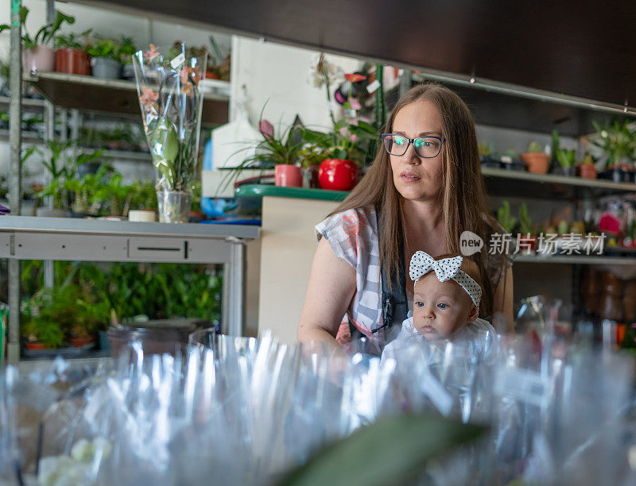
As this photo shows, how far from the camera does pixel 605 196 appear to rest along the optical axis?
321 cm

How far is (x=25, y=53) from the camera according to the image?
94.9 inches

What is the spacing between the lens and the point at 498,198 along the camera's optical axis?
322 centimetres

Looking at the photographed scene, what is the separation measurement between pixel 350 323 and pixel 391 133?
1.43 ft

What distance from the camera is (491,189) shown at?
303 cm

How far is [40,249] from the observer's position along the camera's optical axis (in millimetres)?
1473

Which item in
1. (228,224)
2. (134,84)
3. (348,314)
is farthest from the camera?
(134,84)

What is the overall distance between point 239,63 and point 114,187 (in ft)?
3.74

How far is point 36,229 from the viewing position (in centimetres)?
135

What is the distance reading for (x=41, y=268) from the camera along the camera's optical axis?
133 inches

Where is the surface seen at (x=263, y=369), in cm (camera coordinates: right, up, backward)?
(-4, -8, -34)

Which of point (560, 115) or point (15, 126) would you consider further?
point (560, 115)

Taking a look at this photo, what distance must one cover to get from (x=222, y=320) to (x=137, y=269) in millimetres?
1625

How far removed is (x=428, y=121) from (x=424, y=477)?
0.95 metres

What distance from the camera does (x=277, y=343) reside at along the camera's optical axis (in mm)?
408

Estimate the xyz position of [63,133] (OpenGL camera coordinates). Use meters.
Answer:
(-1.67, 0.72, -3.44)

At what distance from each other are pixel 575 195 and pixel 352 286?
264 cm

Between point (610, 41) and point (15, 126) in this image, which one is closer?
point (610, 41)

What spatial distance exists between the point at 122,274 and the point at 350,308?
2.38m

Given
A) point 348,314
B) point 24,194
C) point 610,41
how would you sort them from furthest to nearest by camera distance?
point 24,194 → point 348,314 → point 610,41

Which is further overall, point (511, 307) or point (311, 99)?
point (311, 99)

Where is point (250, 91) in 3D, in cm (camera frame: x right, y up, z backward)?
(-38, 85, -296)

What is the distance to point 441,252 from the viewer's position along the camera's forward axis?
1171 mm
